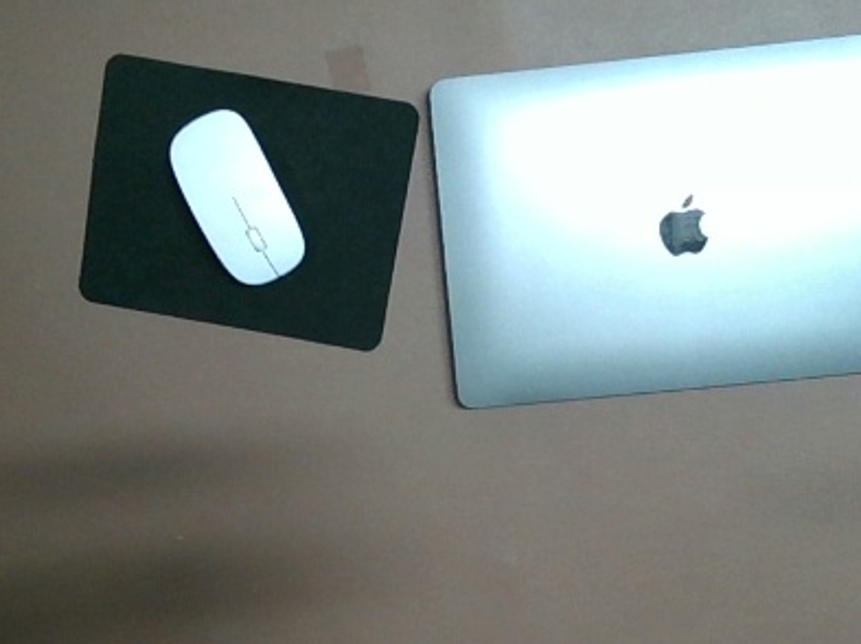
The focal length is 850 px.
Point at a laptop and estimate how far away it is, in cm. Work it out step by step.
Position in the image: (702, 217)
Opposite edges: (672, 58), (703, 386)
Size in the image = √((703 − 672)² + (386 − 58)²) = 329 px
Physical size ≈ 20.7 cm
Distance = focal length × physical size ÷ size in the image = 850 × 20.7 ÷ 329 = 53.5 cm
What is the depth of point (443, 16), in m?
0.53
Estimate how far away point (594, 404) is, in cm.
56.5
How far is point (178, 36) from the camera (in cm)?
54.0
